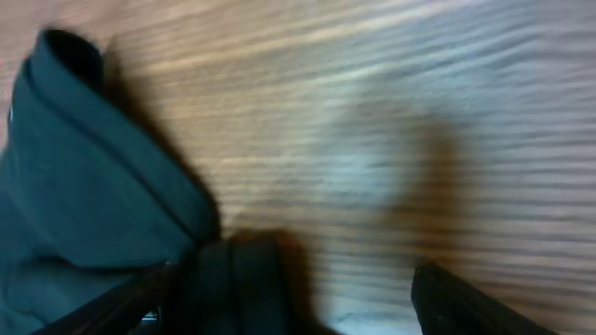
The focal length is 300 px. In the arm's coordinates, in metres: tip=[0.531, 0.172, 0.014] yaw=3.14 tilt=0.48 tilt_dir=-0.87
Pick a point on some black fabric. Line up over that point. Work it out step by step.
Black fabric: at (106, 212)
Going straight down, the gripper lands at: (312, 255)
Error right in the image ≈ -0.082 m
Error up in the image ≈ 0.014 m
Image right, in the arm's axes = (cos(yaw), sin(yaw)) = (cos(3.14), sin(3.14)) = (-1.000, 0.002)
Image up, in the arm's axes = (-sin(yaw), cos(yaw)) = (-0.002, -1.000)
Move = error right × image right + error up × image up = -0.082 × (-1.000, 0.002) + 0.014 × (-0.002, -1.000) = (0.082, -0.014) m
New position = tip + move = (0.531, 0.172) + (0.082, -0.014) = (0.613, 0.158) m
Length of the move = √(0.082² + (-0.014)²) = 0.083 m
Lined up before the move (within 0.02 m)? 0.083 ≥ 0.02, so no
